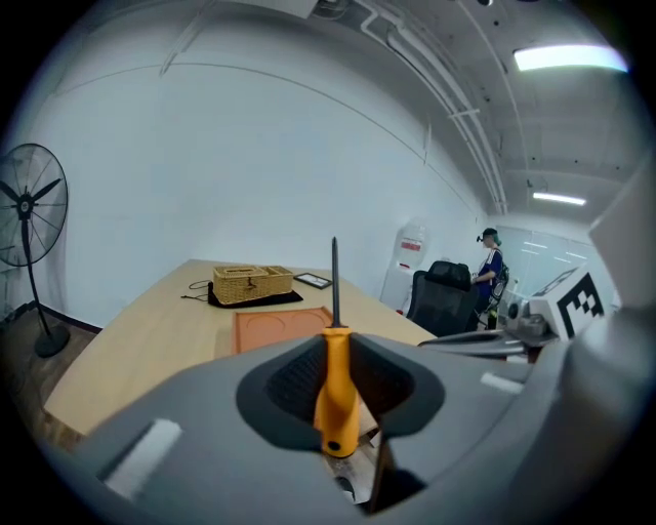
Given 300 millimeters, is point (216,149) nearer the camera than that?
No
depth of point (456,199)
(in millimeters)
1904 millimeters
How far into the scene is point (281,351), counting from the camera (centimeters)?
8 centimeters
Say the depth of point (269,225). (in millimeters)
927 millimeters
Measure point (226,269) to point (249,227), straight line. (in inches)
19 inches
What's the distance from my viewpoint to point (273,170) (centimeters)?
85 centimeters
